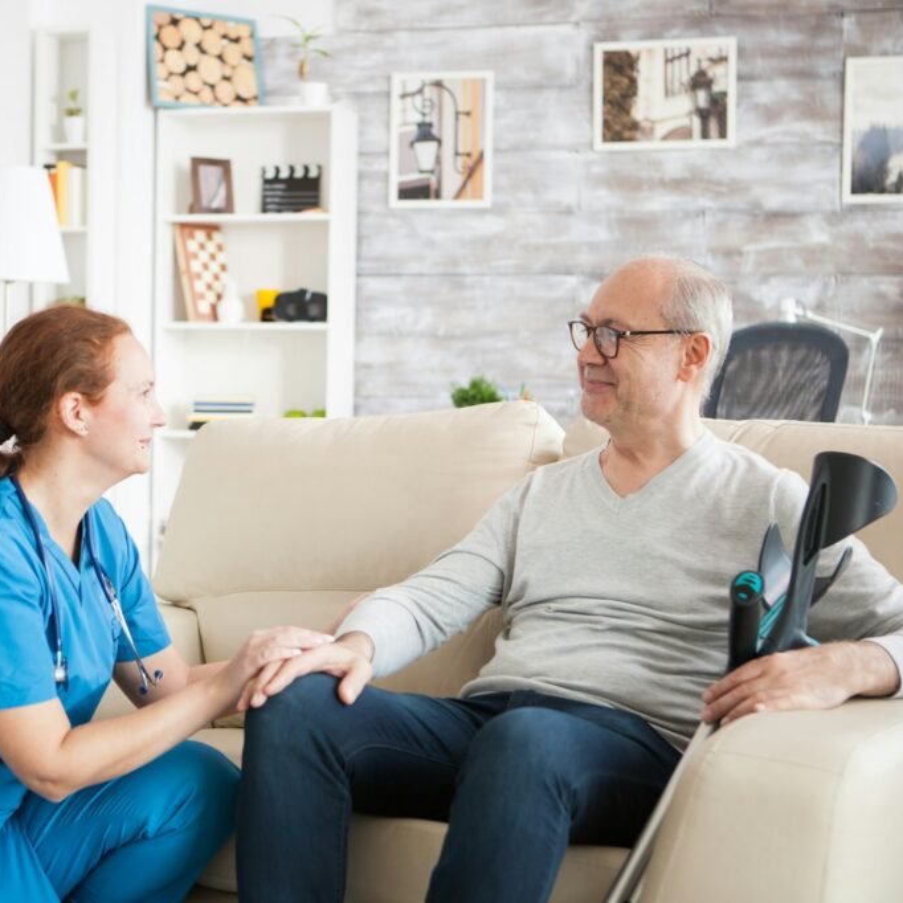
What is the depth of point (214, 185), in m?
5.762
